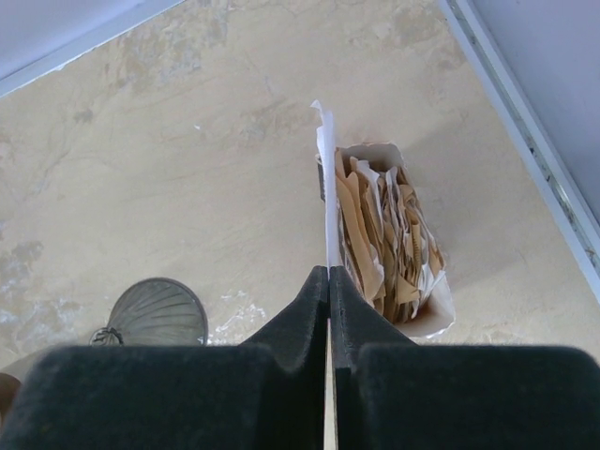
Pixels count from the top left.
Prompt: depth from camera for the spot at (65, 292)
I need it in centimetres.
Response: approx. 46.1 centimetres

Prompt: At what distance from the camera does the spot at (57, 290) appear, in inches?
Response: approx. 18.2 inches

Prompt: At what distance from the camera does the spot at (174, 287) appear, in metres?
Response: approx. 0.437 metres

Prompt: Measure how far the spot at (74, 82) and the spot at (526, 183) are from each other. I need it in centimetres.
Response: approx. 50.5 centimetres

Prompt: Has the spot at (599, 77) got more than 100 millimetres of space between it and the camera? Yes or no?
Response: yes

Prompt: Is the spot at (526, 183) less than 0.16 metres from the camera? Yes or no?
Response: no

